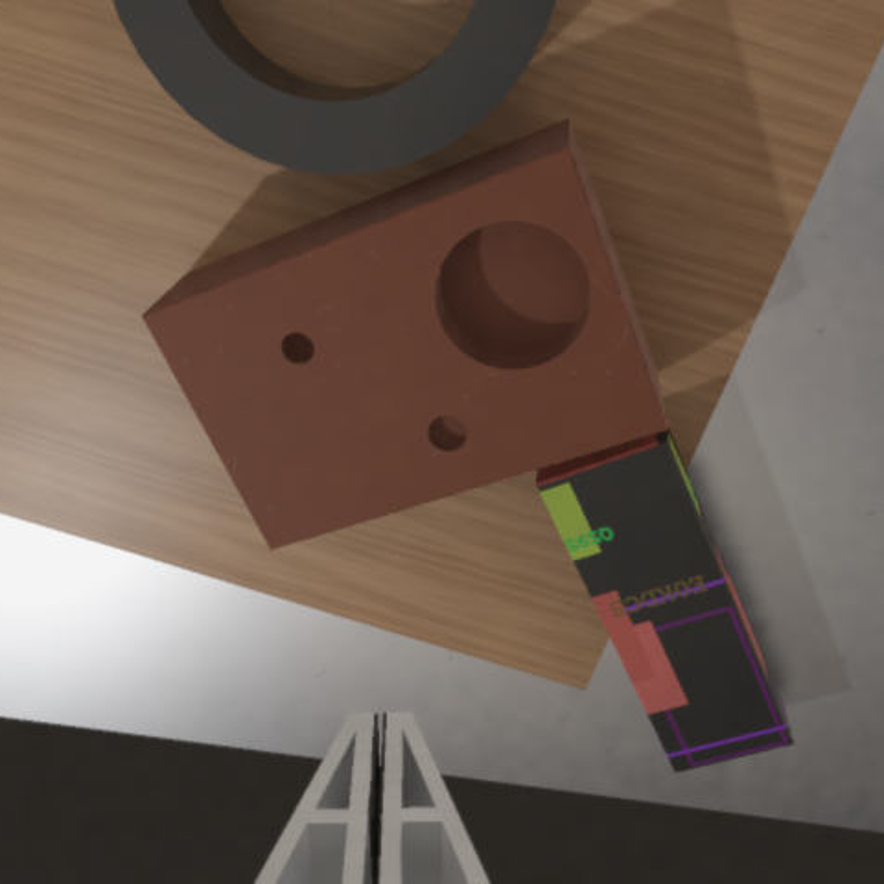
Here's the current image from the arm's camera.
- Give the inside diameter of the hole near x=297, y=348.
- 9 mm.
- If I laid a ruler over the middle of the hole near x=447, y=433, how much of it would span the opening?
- 11 mm.
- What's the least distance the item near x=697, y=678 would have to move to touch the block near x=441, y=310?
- 12 mm.
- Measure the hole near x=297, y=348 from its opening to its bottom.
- 6 mm.
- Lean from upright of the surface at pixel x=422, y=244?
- 90°.
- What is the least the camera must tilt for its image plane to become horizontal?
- 28°.
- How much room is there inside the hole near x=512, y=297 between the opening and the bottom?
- 12 mm.
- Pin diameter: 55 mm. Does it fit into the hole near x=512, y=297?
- No.
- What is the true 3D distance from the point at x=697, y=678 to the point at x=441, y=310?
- 149 mm.
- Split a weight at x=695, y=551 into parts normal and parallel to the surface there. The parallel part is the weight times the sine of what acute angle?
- 0°.
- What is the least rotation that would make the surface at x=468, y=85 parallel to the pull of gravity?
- 90°.
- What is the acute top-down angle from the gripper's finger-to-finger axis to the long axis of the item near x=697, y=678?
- 65°.
